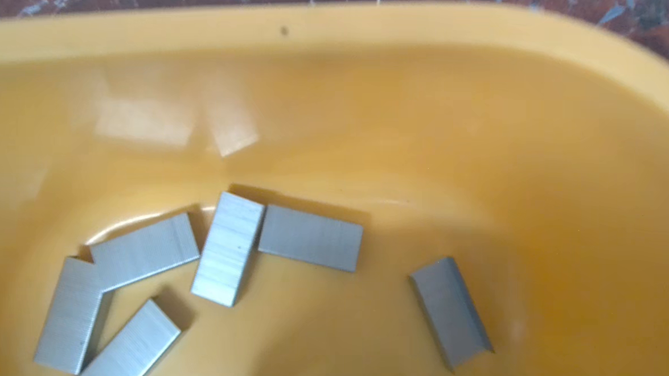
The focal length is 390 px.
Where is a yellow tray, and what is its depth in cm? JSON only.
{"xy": [329, 28], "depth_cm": 5.1}
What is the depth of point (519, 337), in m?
0.106
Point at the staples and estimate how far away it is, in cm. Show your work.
Location: (128, 354)
Opposite edges: (111, 340), (147, 372)
Size in the image = sqrt((147 - 111)^2 + (372 - 340)^2) = 48 px
Physical size: about 1.2 cm
Depth = focal length * physical size / size in the image = 390 * 1.2 / 48 = 9.8 cm
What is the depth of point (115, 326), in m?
0.106
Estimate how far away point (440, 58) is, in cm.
5.5
